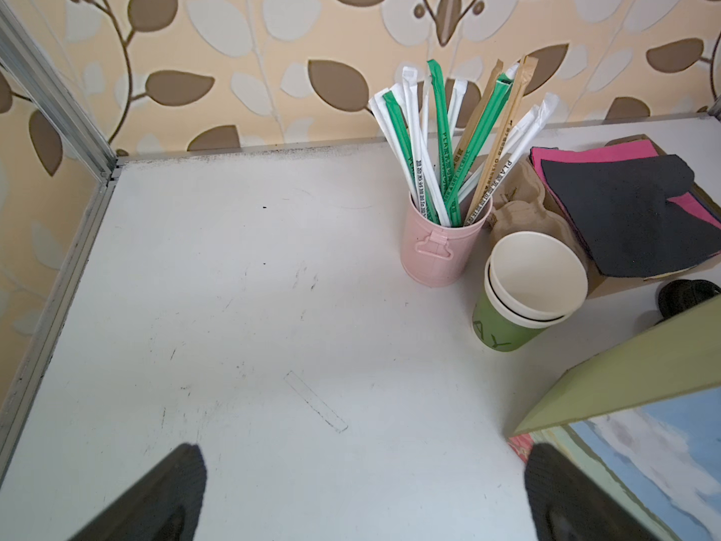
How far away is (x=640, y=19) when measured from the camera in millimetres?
524

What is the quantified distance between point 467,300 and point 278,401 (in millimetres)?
261

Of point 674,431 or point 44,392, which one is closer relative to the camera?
point 674,431

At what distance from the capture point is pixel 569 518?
74 millimetres

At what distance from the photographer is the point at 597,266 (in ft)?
1.251

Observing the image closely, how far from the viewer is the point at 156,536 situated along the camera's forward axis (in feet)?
0.254

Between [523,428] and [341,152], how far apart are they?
1.557ft

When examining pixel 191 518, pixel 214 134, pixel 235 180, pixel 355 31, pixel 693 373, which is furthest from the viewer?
pixel 214 134

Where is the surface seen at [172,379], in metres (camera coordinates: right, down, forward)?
(-0.218, 0.118, 0.395)

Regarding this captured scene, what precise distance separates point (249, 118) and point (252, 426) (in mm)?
469

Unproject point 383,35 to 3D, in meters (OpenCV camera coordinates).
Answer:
(0.036, -0.331, 0.508)

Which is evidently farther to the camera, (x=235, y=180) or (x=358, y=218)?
(x=235, y=180)

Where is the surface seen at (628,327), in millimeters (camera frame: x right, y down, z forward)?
(340, 67, 418)

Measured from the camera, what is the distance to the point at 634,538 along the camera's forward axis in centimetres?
6.0

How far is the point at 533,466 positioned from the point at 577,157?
0.545 meters

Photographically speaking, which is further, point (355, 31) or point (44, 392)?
point (355, 31)

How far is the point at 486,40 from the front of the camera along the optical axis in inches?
20.75

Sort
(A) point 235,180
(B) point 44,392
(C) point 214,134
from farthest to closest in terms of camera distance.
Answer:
(C) point 214,134, (A) point 235,180, (B) point 44,392

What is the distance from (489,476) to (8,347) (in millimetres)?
599

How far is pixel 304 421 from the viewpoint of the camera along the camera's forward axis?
36.7 centimetres

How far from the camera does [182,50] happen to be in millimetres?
498

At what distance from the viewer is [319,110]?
0.590m

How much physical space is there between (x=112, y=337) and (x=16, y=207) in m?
0.228
